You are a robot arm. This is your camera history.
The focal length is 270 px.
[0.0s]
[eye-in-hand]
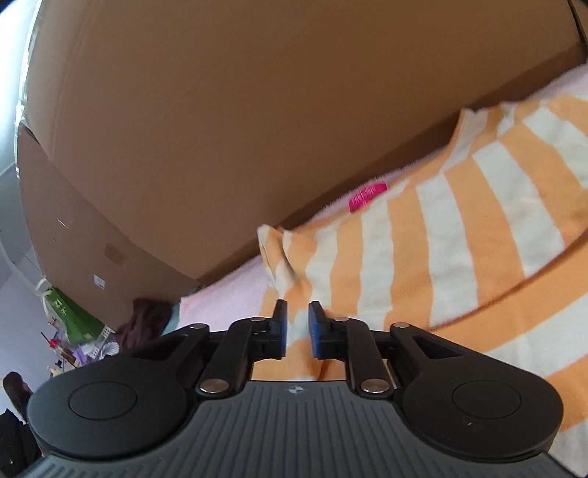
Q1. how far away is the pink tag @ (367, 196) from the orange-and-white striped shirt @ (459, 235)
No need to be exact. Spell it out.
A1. twelve centimetres

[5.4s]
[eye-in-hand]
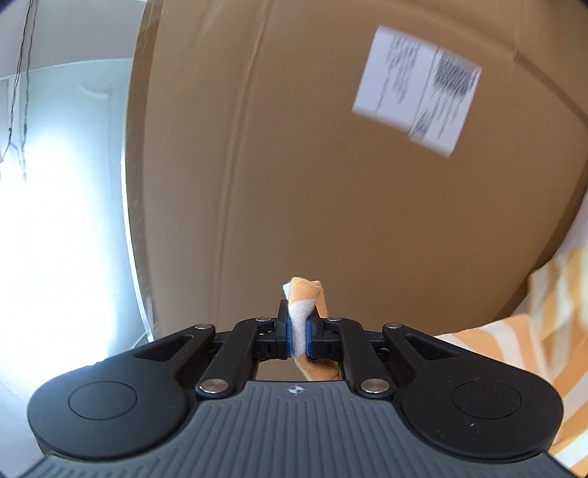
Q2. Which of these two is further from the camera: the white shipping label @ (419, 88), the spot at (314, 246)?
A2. the spot at (314, 246)

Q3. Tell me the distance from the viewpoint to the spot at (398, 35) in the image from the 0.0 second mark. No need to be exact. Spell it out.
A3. seventeen centimetres

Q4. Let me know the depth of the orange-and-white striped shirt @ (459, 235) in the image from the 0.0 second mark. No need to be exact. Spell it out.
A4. fourteen centimetres

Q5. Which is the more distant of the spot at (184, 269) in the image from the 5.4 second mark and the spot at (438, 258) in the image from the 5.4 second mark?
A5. the spot at (184, 269) in the image from the 5.4 second mark

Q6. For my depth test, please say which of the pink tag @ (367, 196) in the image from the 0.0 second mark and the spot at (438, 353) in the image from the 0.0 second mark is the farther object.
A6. the pink tag @ (367, 196) in the image from the 0.0 second mark

